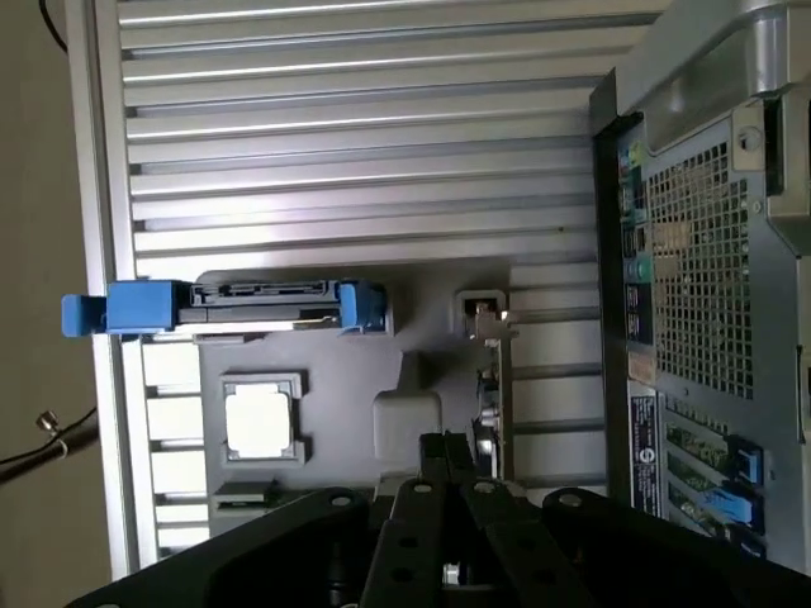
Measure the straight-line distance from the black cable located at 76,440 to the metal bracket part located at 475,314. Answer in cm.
51.5
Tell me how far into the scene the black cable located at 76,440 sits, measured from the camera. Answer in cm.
56.6
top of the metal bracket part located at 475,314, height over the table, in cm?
12.6
